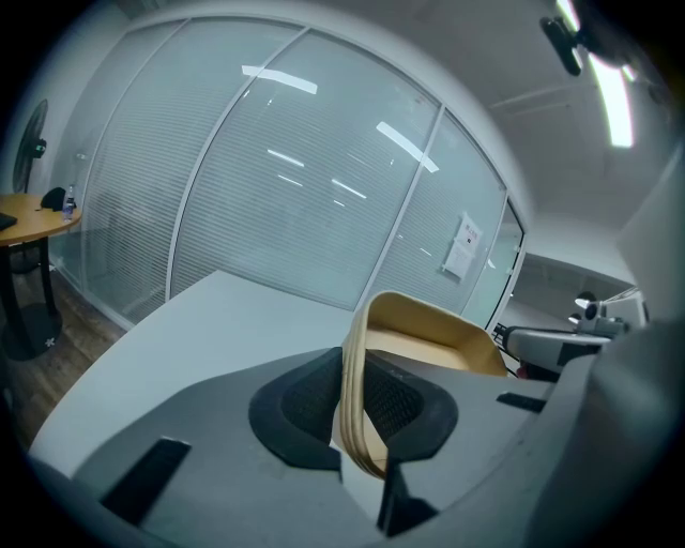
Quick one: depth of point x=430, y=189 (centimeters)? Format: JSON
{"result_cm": 90.9}
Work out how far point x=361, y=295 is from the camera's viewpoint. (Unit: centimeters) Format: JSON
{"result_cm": 96.7}
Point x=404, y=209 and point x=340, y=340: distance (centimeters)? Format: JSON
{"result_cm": 79.6}
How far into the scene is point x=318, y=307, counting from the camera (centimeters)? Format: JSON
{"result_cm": 82.7}
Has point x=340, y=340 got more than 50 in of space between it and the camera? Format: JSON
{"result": false}
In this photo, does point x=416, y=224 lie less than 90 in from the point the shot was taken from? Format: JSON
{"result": true}
